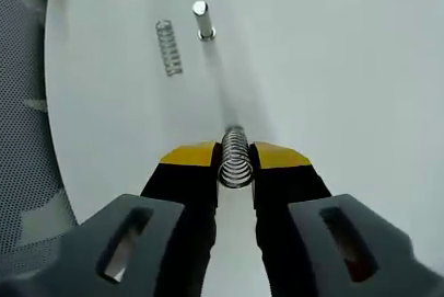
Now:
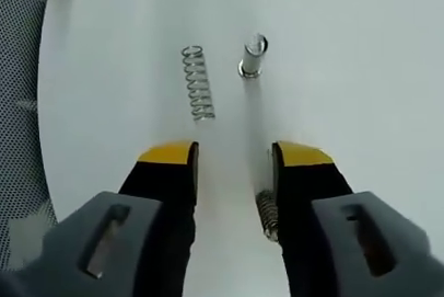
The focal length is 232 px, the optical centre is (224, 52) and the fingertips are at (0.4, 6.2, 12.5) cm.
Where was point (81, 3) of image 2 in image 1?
[77, 5]
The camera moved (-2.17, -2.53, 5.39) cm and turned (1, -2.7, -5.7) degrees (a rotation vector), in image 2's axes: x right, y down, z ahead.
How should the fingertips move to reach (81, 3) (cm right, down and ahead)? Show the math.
Match in image 1: (77, 5)
Lens distortion: too large to triangulate
Estimated depth ≈ 19.8 cm
Right of the camera ≈ -14.4 cm
Down from the camera ≈ -4.8 cm
From the fingertips = (right, down, depth) − fingertips = (-14.4, -4.8, 19.8) − (0.4, 6.2, 12.5) = (-14.8, -11.0, 7.3) cm
If I closed now, would that point be between the fingertips? no
